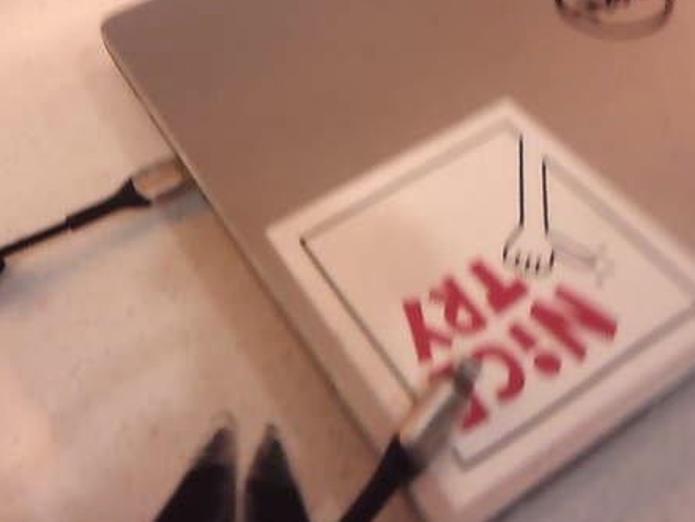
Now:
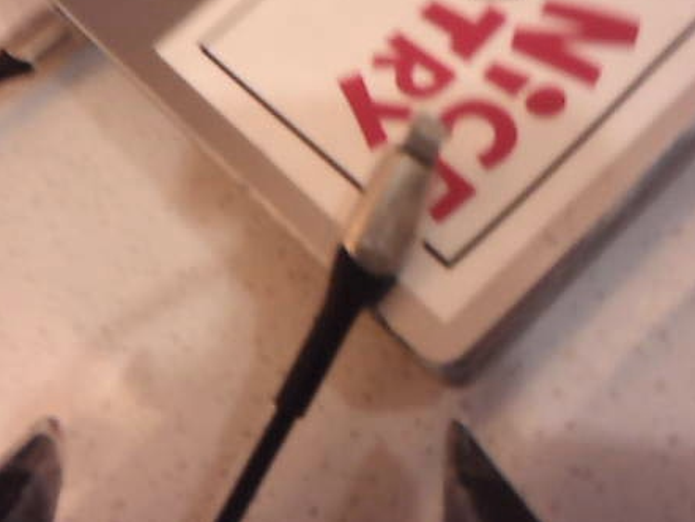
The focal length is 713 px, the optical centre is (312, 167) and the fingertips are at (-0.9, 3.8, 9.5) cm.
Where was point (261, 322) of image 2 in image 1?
[302, 465]
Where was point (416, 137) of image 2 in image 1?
[462, 375]
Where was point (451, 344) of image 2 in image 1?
out of view
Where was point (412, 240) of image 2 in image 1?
[444, 445]
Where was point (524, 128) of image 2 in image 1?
[529, 379]
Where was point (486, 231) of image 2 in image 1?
[493, 448]
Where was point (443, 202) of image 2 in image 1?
[466, 419]
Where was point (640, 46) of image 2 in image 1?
[615, 341]
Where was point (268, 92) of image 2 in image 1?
[349, 294]
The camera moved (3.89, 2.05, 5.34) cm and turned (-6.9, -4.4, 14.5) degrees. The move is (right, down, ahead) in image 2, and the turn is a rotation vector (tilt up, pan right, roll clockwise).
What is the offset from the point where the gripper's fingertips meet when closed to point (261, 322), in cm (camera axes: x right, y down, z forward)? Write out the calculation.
Match in image 1: (302, 465)
Lens distortion: small
Corrected for the turn = (302, 465) rotated by (6.9, 4.4, -14.5) degrees = (417, 357)
Shift in x = 417 - 261 = 156 px
Pixels from centre = 417 - 312 = 105 px
Depth = (focal length · move right - pixels from centre · move ahead) / shift = (713 · 3.89 - 105 · 5.34) / 156 = (2773.57 - 560.7) / 156 = 2212.87 / 156 = 14.2 cm
Right of the camera = (x - centre x) · depth / focal length = (261 - 312) · 14.2 / 713 = -1.0 cm
Down from the camera = (y - centre y) · depth / focal length = (322 - 167) · 14.2 / 713 = 3.1 cm
From the fingertips = (right, down, depth) - fingertips = (-1.0, 3.1, 14.2) - (-0.9, 3.8, 9.5) = (-0.1, -0.7, 4.7) cm
Between the fingers? no
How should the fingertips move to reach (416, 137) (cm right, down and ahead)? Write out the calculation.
Match in image 1: (462, 375)
Lens distortion: small
Corrected for the turn = (462, 375) rotated by (6.9, 4.4, -14.5) degrees = (552, 238)
Shift in x = 552 - 416 = 136 px
Pixels from centre = 552 - 312 = 240 px
Depth = (focal length · move right - pixels from centre · move ahead) / shift = (713 · 3.89 - 240 · 5.34) / 136 = (2773.57 - 1281.6) / 136 = 1491.97 / 136 = 11.0 cm
Right of the camera = (x - centre x) · depth / focal length = (416 - 312) · 11.0 / 713 = 1.6 cm
Down from the camera = (y - centre y) · depth / focal length = (137 - 167) · 11.0 / 713 = -0.5 cm
From the fingertips = (right, down, depth) - fingertips = (1.6, -0.5, 11.0) - (-0.9, 3.8, 9.5) = (2.5, -4.3, 1.5) cm
Between the fingers? no
